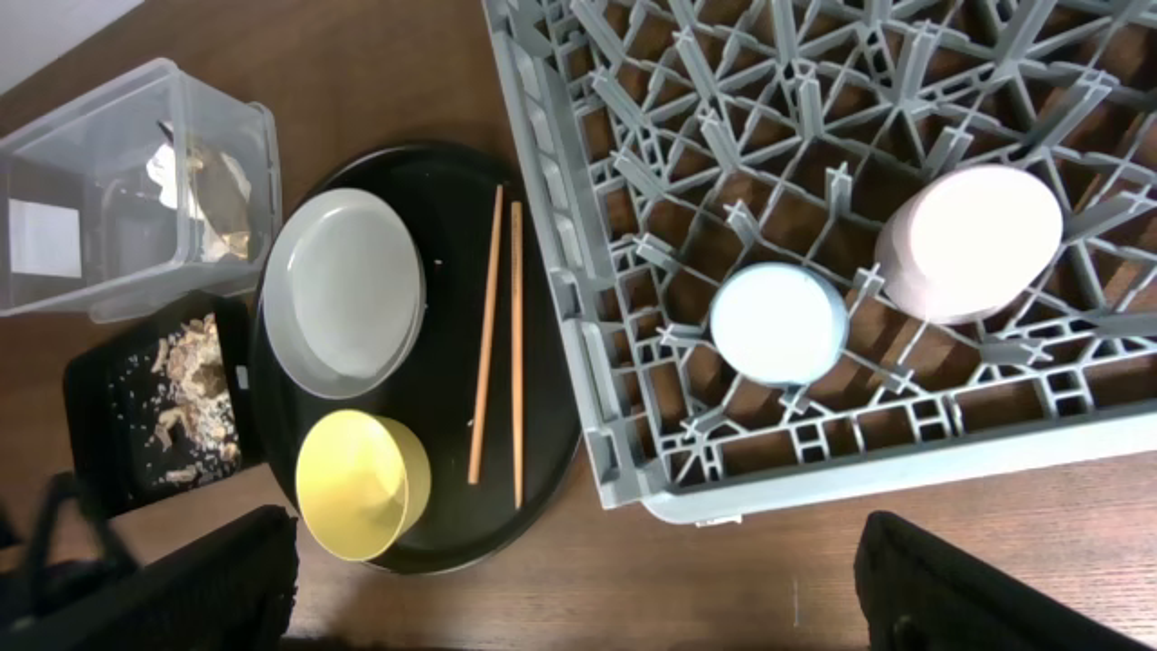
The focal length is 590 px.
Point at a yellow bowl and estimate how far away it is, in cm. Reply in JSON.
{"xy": [364, 463], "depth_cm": 51.1}
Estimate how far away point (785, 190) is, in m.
0.38
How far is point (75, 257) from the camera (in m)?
0.68
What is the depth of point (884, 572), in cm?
8.7
